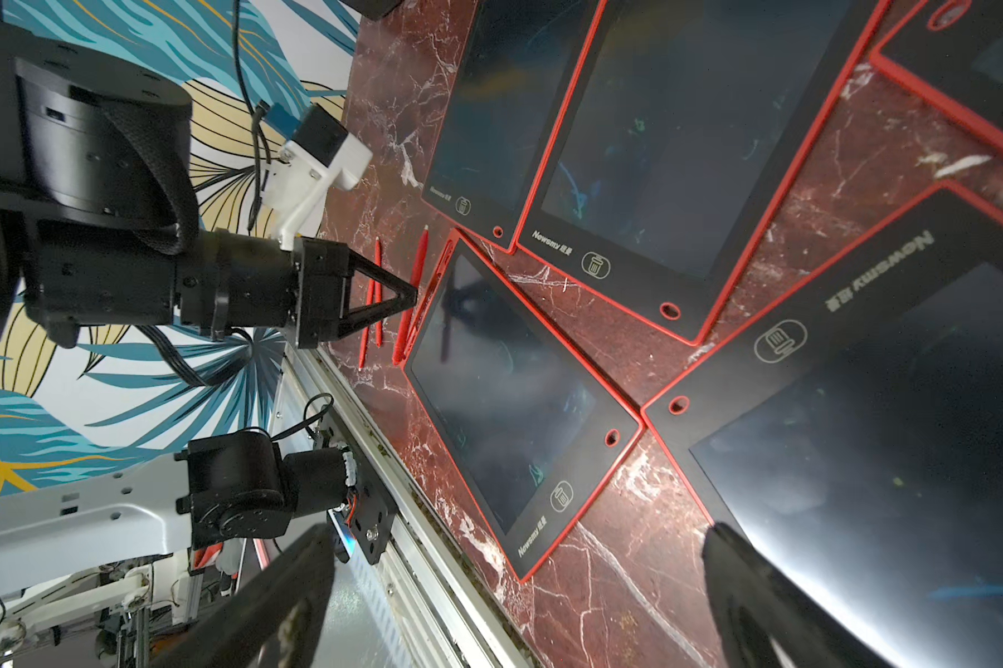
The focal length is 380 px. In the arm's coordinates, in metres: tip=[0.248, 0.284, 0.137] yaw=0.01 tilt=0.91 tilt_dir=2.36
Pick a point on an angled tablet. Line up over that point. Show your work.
Angled tablet: at (537, 427)
Going straight down, the gripper lands at: (687, 466)
Error right in the picture: about -0.097 m
Error up in the picture: about 0.010 m
Picture right, in the arm's axes = (cos(yaw), sin(yaw)) = (cos(0.01), sin(0.01)) = (1.000, 0.010)
Picture up, in the arm's axes = (-sin(yaw), cos(yaw)) = (-0.010, 1.000)
Move = error right * picture right + error up * picture up = -0.097 * (1.000, 0.010) + 0.010 * (-0.010, 1.000) = (-0.097, 0.009) m
New position = tip + move = (0.248, 0.284) + (-0.097, 0.009) = (0.151, 0.293) m
Distance to move = sqrt((-0.097)^2 + 0.009^2) = 0.097 m
Lined up to begin with (within 0.02 m)? 0.097 >= 0.02, so no
